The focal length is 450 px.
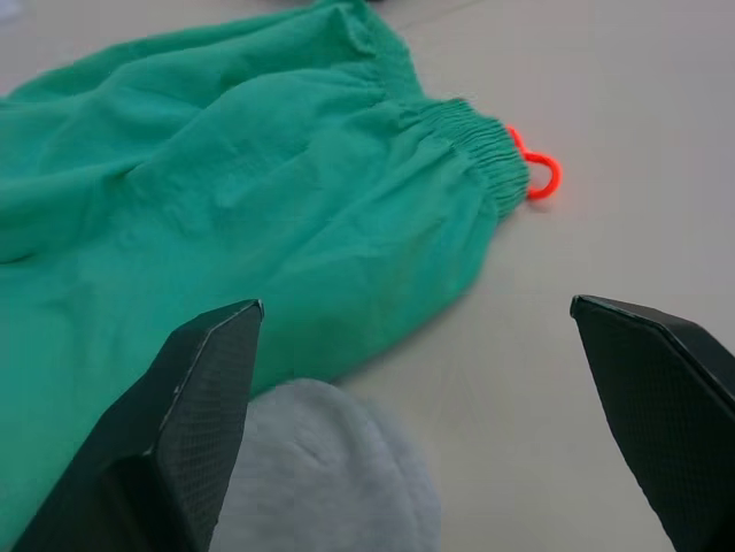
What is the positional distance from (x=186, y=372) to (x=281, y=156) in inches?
6.24

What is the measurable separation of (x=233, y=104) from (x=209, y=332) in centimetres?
17.3

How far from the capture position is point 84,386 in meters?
0.168

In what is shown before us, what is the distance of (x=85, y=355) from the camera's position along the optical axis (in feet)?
0.580

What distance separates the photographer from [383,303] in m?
0.188

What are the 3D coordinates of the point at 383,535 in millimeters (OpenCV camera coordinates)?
(5, 80, 136)

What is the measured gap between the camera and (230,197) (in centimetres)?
20.5

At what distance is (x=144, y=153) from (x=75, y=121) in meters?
0.040

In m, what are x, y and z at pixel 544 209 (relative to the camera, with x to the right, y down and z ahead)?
(0.088, -0.032, 0.222)

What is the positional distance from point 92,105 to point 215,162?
7.7 centimetres

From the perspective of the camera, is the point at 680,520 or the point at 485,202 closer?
the point at 680,520

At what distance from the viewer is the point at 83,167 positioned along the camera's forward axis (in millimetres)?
216

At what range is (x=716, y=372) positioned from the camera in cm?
6.3

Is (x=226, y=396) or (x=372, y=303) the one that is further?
(x=372, y=303)

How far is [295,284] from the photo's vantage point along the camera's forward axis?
184 mm

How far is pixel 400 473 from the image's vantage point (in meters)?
0.149

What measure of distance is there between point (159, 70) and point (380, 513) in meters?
0.232

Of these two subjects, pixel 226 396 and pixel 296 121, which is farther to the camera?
pixel 296 121

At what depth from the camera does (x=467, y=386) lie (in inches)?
6.61

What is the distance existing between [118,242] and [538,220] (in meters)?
0.199

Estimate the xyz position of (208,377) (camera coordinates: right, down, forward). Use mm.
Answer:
(-25, 16, 70)
